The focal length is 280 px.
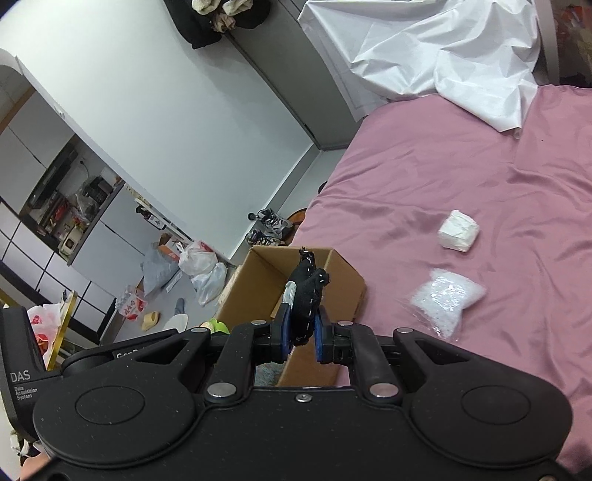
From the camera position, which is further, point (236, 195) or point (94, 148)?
point (236, 195)

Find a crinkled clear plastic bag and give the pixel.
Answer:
(443,300)

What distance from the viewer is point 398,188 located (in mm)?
423

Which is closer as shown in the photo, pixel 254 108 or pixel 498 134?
pixel 498 134

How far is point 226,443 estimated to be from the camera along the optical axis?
4.0 centimetres

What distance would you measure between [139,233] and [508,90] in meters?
2.56

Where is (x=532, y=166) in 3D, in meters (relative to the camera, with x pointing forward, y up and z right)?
(0.269, 0.106, 0.314)

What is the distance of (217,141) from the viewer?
4.284ft

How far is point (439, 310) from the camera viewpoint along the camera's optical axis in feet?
0.83

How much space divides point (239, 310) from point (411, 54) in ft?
2.34

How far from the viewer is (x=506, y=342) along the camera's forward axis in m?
0.20

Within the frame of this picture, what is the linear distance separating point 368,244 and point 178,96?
1244 mm

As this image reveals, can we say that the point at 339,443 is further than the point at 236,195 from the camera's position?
No

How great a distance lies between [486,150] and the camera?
346 millimetres

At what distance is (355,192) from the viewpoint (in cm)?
48.8

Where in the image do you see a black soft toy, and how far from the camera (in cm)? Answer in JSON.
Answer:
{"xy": [306, 292], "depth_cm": 12.7}

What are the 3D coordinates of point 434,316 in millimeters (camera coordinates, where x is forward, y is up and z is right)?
(255, -75, 135)

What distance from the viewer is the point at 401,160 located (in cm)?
45.8

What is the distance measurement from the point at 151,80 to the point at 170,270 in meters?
1.35
